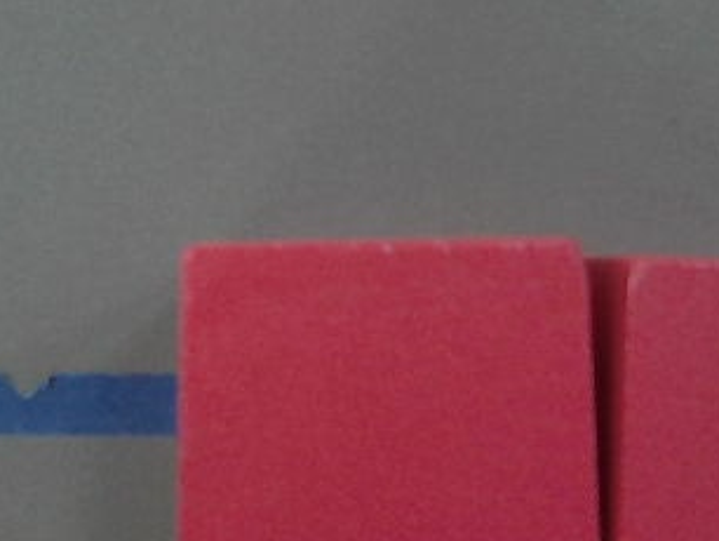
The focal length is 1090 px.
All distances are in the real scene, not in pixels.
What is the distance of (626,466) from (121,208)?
0.092m

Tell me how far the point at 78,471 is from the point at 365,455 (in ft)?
0.219

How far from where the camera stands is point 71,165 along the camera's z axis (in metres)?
0.180

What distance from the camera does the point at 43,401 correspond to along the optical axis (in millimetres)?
179

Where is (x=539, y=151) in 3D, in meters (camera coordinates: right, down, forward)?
(0.030, -0.020, 0.182)

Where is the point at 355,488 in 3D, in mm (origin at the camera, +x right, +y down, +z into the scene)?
(0, 26, 132)

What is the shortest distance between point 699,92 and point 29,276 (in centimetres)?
11.6

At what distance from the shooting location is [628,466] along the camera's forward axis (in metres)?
0.133

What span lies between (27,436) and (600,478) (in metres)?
0.093

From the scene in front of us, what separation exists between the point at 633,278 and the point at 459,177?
0.176ft

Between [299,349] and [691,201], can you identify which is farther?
[691,201]

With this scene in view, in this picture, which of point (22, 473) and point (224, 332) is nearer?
point (224, 332)

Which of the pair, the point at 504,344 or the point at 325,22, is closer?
the point at 504,344

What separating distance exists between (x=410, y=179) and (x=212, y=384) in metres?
0.063

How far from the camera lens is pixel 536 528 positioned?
13.2cm

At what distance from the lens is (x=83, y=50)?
0.180m

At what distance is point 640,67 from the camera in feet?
0.601

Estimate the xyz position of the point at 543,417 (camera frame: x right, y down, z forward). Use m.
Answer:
(0.022, 0.017, 0.133)

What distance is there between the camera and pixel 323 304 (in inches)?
5.21

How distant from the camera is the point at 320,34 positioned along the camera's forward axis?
0.182 meters

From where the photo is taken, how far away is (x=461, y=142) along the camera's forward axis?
0.597 feet
